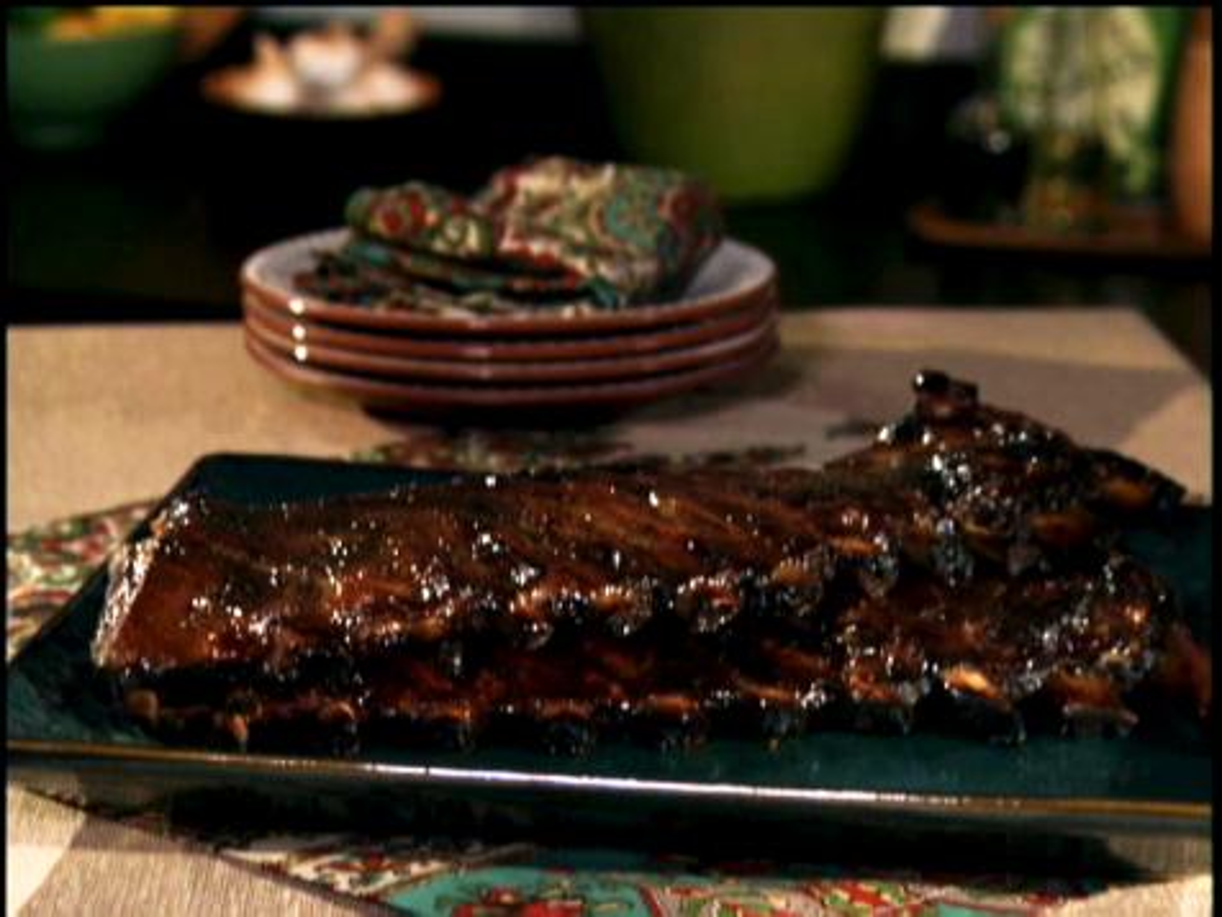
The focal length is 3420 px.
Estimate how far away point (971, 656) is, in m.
1.16
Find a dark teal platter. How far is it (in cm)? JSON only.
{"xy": [625, 784], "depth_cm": 111.9}
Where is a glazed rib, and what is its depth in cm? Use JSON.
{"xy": [663, 597], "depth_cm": 113.4}
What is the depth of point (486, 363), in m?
1.56
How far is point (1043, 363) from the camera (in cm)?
177.7
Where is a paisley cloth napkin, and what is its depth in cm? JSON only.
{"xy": [524, 240], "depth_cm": 160.9}
